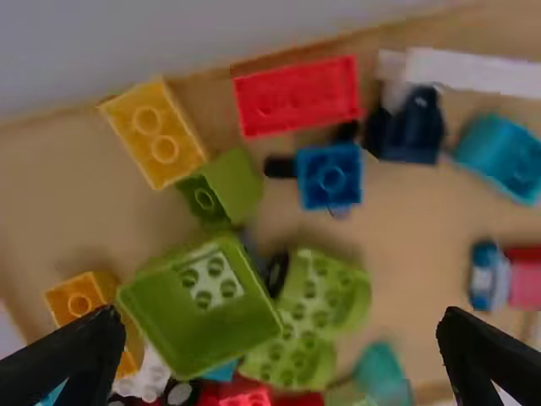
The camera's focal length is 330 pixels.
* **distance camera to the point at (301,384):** 21.1 centimetres
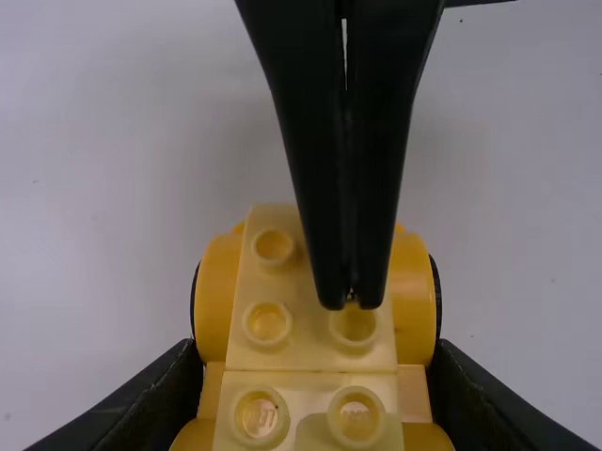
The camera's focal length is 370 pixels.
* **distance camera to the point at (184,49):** 20.0 centimetres
